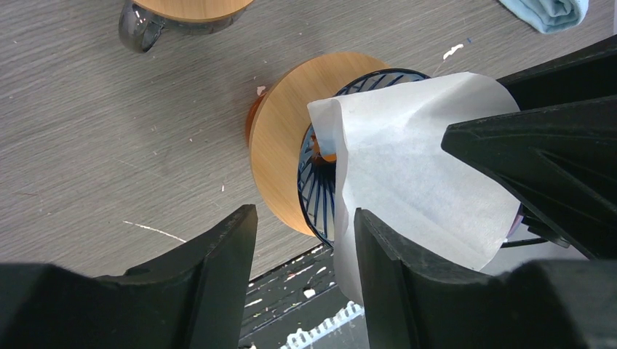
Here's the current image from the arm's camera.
The z-distance from the camera to the point at (338, 297) is 408 mm.
The range from the camera to the point at (137, 134) is 284 mm.
Of the point at (407, 247) and the point at (570, 241), the lower depth value goes to the point at (407, 247).
The distance between the lens and the point at (359, 179) is 140 mm.
Comparing the point at (404, 196) and the point at (513, 249), the smaller distance from the camera belongs to the point at (404, 196).
The point at (404, 196) and the point at (513, 249) are 464 mm apart.
